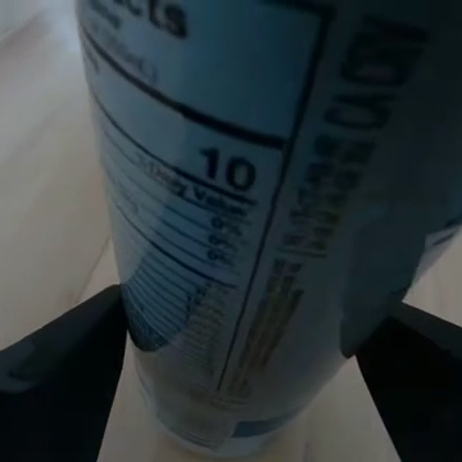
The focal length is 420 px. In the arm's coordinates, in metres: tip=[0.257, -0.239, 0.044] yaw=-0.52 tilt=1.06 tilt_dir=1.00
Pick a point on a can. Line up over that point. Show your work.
Can: at (318, 126)
Spot straight below the gripper: (222, 388)
Error right in the image ≈ -0.006 m (as if seen from straight overhead; perspective puts the point's pixel right of the landing spot)
Error up in the image ≈ -0.023 m (as if seen from straight overhead; perspective puts the point's pixel above the landing spot)
Image right, in the arm's axes = (cos(yaw), sin(yaw)) = (cos(-0.52), sin(-0.52)) = (0.868, -0.497)
Image up, in the arm's axes = (-sin(yaw), cos(yaw)) = (0.497, 0.868)
Move = error right × image right + error up × image up = -0.006 × (0.868, -0.497) + (-0.023) × (0.497, 0.868) = (-0.017, -0.017) m
Target = tip + move = (0.257, -0.239) + (-0.017, -0.017) = (0.240, -0.256) m
Distance to move = √((-0.017)² + (-0.017)²) = 0.024 m
Lined up to begin with (within 0.02 m)? 0.024 ≥ 0.02, so no
